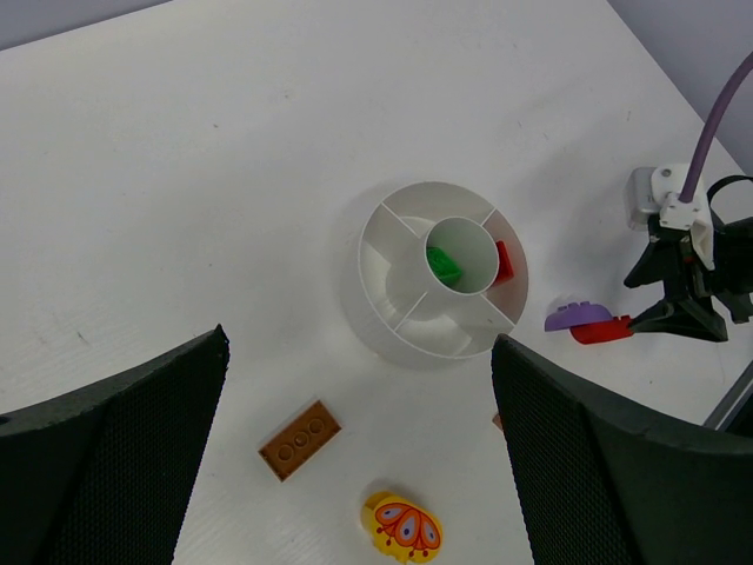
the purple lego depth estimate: 46.5 cm
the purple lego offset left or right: 20.5 cm to the right
